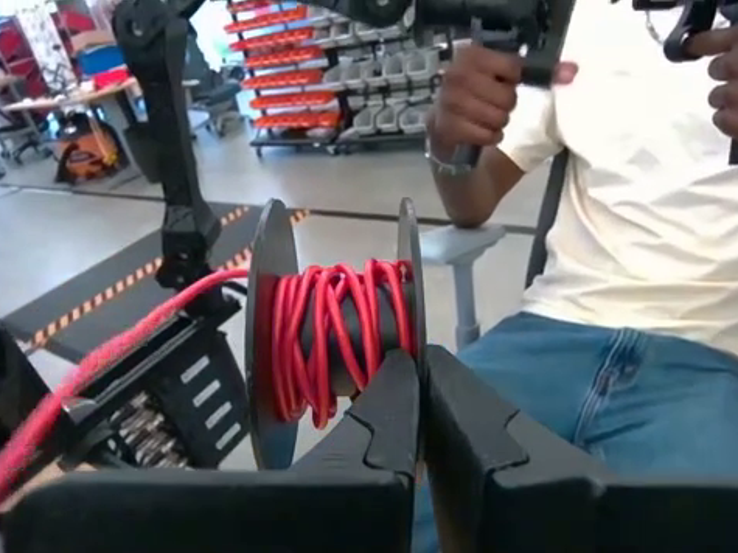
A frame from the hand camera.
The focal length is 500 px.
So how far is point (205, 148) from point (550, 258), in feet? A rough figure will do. 16 ft.
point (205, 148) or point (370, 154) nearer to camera Point (370, 154).
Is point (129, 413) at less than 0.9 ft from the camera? No.
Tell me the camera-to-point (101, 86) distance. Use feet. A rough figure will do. 14 ft.
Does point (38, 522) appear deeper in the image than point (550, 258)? No.
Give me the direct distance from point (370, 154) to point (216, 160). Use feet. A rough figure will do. 5 ft.
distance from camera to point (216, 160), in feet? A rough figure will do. 15 ft.
